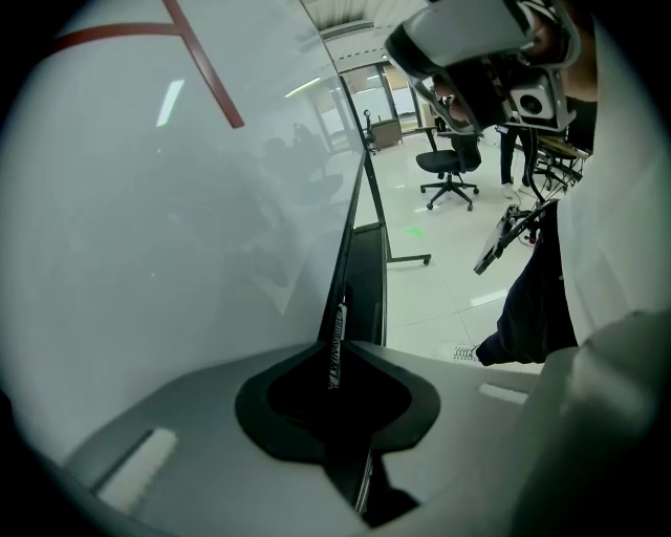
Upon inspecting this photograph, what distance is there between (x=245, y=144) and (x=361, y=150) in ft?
1.854

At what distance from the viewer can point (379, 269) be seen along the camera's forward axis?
154 millimetres

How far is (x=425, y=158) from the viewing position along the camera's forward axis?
135.5cm

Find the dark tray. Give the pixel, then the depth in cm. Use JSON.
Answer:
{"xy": [366, 273], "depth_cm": 15.8}

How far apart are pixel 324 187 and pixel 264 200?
0.098 metres

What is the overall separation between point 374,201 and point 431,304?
68.9cm

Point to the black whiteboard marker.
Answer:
(338,326)

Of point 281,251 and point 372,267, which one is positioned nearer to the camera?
point 281,251

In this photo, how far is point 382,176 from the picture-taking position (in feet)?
7.443

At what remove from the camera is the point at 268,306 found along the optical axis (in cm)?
7.8

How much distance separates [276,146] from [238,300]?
0.336ft

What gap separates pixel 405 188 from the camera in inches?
73.58

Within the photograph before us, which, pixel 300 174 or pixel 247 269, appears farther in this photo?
pixel 300 174

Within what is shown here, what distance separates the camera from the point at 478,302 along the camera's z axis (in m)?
0.742

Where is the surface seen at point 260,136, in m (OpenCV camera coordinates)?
(-0.047, -0.080, 0.076)

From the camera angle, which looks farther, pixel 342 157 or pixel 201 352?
pixel 342 157

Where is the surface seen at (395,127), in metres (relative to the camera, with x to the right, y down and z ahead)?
(1.387, -3.209, 2.841)

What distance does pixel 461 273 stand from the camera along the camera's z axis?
3.000ft

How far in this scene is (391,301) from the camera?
95.4 centimetres
